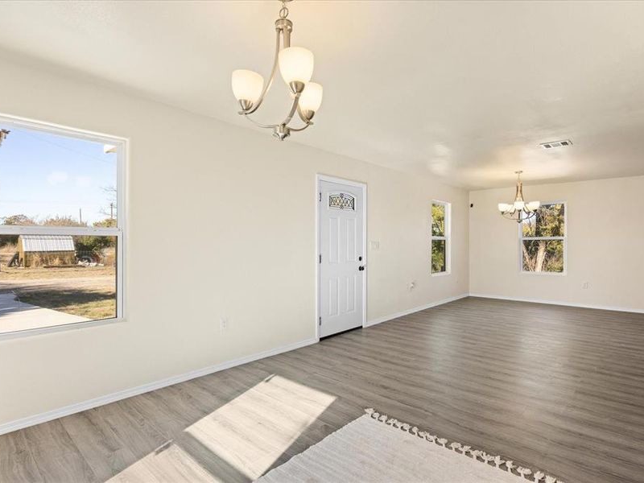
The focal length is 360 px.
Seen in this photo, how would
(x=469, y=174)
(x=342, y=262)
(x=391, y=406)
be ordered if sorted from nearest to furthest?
(x=391, y=406) → (x=342, y=262) → (x=469, y=174)

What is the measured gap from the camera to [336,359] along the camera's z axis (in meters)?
3.97

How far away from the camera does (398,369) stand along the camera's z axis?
363 cm

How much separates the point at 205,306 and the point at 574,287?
700cm

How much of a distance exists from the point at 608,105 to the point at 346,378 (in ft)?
11.1

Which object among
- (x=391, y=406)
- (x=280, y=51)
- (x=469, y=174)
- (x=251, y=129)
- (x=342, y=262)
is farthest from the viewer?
(x=469, y=174)

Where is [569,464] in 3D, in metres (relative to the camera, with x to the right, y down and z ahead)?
(1.44, 1.30, 2.04)

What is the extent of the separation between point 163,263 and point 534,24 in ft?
10.6

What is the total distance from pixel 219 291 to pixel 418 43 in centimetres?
277

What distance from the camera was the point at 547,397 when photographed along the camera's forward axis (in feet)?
9.59

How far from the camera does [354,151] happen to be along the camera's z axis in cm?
488

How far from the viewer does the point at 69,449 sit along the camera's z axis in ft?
7.62

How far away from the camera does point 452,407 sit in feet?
9.12

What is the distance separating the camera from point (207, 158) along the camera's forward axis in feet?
11.8

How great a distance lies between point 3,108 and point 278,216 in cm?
244

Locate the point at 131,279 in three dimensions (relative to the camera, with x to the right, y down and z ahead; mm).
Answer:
(-1579, 318, 3091)

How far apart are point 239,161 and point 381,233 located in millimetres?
2756

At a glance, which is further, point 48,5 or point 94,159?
point 94,159

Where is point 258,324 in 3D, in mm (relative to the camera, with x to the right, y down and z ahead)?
(-689, 907, 4022)

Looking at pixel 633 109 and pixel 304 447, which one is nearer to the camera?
pixel 304 447

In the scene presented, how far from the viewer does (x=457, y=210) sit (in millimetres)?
7908

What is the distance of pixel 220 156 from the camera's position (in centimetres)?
369

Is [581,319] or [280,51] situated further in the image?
[581,319]
